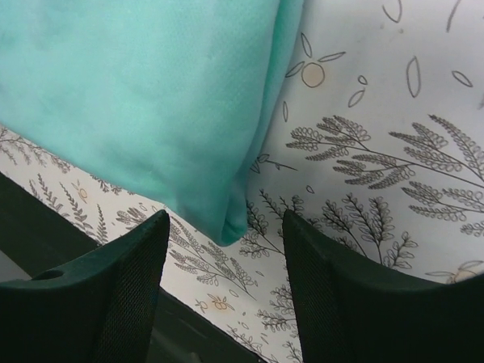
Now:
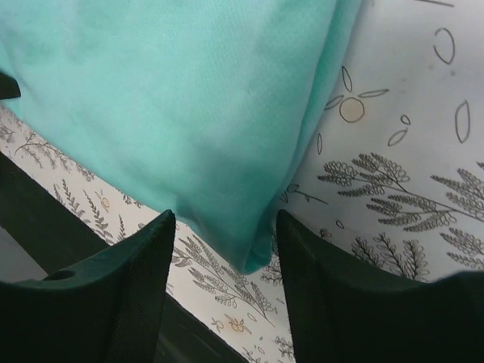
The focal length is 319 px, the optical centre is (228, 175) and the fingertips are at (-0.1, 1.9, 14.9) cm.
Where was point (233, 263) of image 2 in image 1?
[210, 235]
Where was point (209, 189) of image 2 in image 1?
[181, 160]
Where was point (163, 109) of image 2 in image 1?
[132, 85]
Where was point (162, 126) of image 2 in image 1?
[132, 102]
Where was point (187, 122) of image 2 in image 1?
[155, 95]
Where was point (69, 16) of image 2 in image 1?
[33, 1]
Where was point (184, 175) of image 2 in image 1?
[156, 149]
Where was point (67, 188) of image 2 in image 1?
[43, 183]
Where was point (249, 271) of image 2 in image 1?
[226, 243]
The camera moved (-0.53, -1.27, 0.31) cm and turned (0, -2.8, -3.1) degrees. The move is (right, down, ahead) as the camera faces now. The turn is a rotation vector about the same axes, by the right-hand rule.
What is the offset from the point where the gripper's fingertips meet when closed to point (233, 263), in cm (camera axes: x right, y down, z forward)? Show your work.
Same point in image 1: (210, 235)
Lens distortion: small
Without the rotation = (210, 235) rotated by (0, 2.8, 3.1) degrees = (222, 234)
Shift in y = 234 - 263 = -29 px
Pixels from centre = 234 - 175 = 59 px
Depth = (focal length × move down - pixels from centre × move ahead) / shift = (319 × (-1.27) - 59 × 0.31) / (-29) = (-405.13 - 18.29) / (-29) = -423.42 / (-29) = 14.6 cm
Right of the camera = (x - centre x) × depth / focal length = (233 - 228) × 14.6 / 319 = 0.2 cm
Down from the camera = (y - centre y) × depth / focal length = (263 - 175) × 14.6 / 319 = 4.0 cm
Offset = (right, down, depth) - fingertips = (0.2, 4.0, 14.6) - (-0.1, 1.9, 14.9) = (0.3, 2.1, -0.3) cm
Between the fingers? maybe
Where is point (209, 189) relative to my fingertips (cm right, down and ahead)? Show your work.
Same point in image 1: (181, 160)
Lens distortion: small
Without the rotation = (181, 160) rotated by (0, 2.8, 3.1) degrees = (198, 158)
Shift in y = 158 - 189 = -31 px
Pixels from centre = 158 - 175 = -17 px
Depth = (focal length × move down - pixels from centre × move ahead) / shift = (319 × (-1.27) - (-17) × 0.31) / (-31) = (-405.13 - (-5.27)) / (-31) = -399.86 / (-31) = 12.9 cm
Right of the camera = (x - centre x) × depth / focal length = (209 - 228) × 12.9 / 319 = -0.8 cm
Down from the camera = (y - centre y) × depth / focal length = (189 - 175) × 12.9 / 319 = 0.6 cm
Offset = (right, down, depth) - fingertips = (-0.8, 0.6, 12.9) - (-0.1, 1.9, 14.9) = (-0.7, -1.3, -2.0) cm
Between the fingers? no
